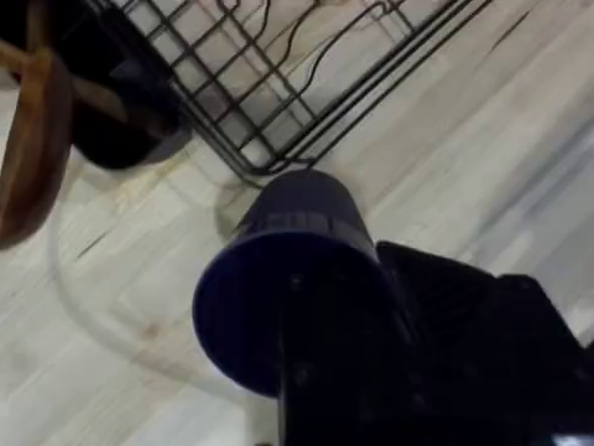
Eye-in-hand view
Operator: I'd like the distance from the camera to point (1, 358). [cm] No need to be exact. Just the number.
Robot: 35
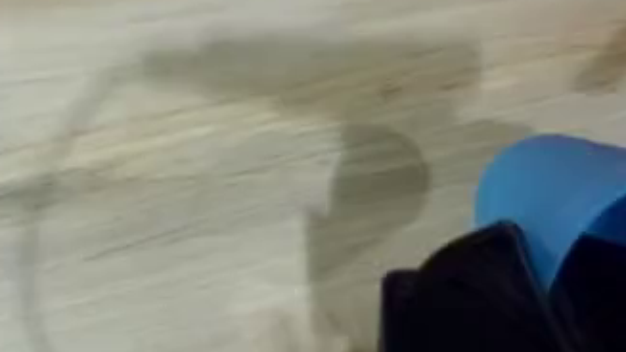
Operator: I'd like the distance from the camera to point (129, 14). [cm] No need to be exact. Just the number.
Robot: 36
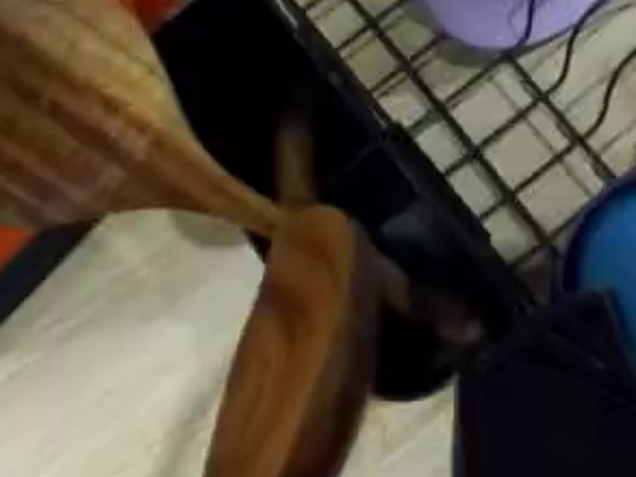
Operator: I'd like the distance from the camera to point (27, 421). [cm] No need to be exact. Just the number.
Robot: 39
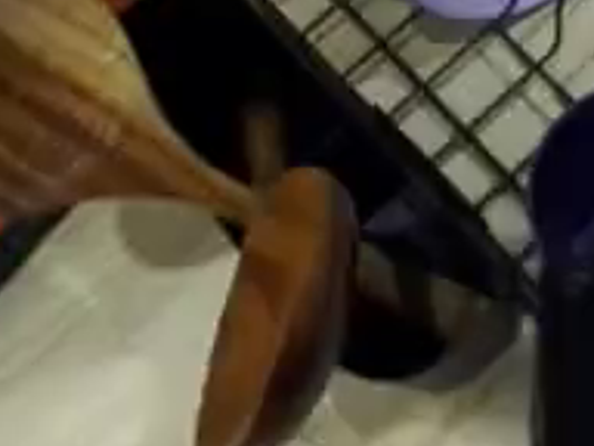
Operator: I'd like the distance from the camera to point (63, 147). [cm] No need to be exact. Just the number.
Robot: 32
